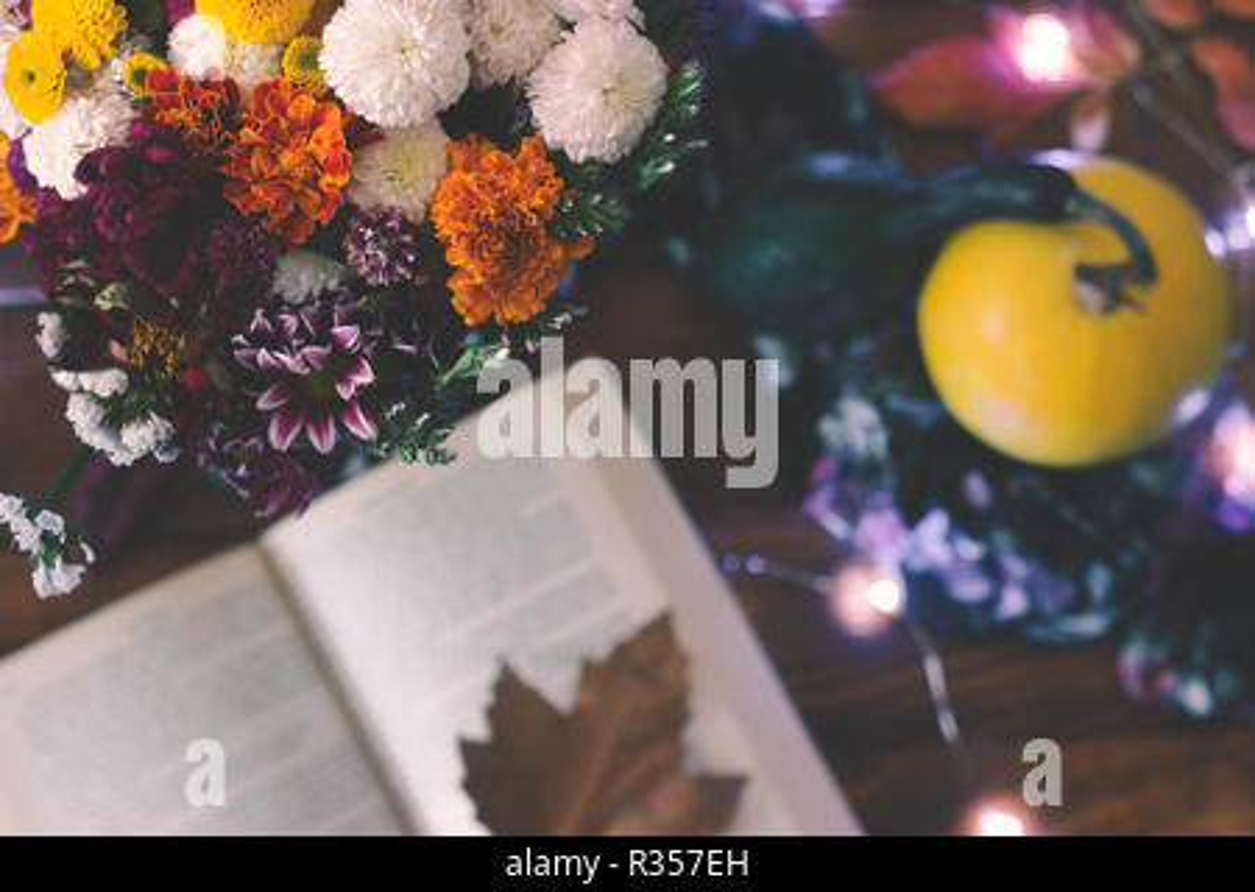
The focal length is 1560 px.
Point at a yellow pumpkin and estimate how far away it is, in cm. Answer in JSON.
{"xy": [1075, 338], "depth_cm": 44.5}
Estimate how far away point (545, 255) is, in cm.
38.4
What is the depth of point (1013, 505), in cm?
52.6
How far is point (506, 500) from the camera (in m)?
0.523
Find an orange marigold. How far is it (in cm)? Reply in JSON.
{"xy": [503, 229], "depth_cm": 37.2}
